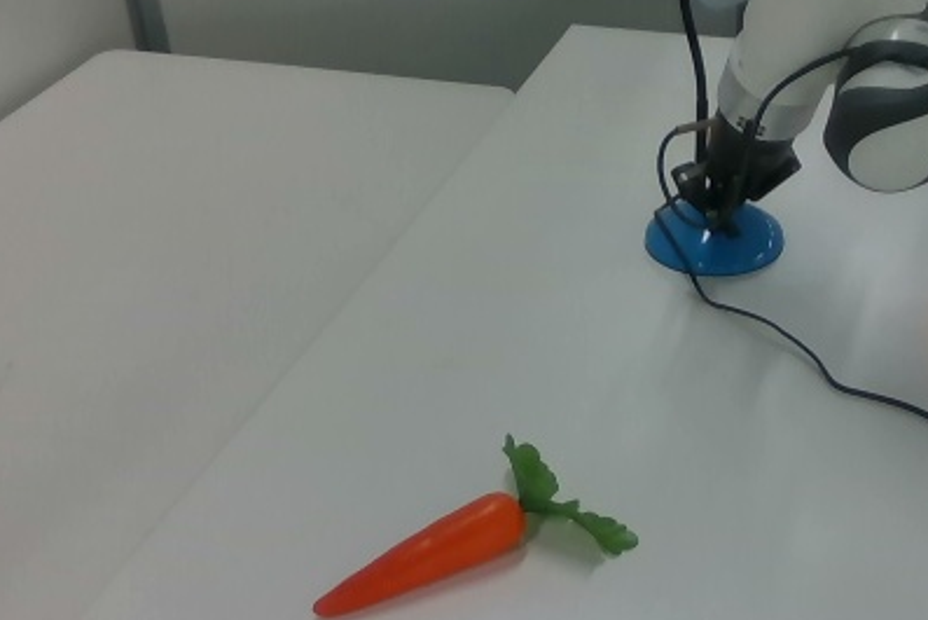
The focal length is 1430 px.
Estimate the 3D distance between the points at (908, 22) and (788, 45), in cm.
9.2
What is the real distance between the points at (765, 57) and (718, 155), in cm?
14.4
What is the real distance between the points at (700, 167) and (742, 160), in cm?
5.4
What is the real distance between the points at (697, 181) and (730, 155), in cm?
6.0
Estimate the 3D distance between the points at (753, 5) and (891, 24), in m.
0.108
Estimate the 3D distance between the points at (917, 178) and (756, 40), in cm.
17.0
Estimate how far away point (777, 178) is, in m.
1.341
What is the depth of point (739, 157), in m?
1.253
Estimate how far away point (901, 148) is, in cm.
107.2
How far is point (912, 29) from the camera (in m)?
1.100
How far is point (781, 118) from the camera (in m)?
1.190
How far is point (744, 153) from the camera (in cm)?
124.6
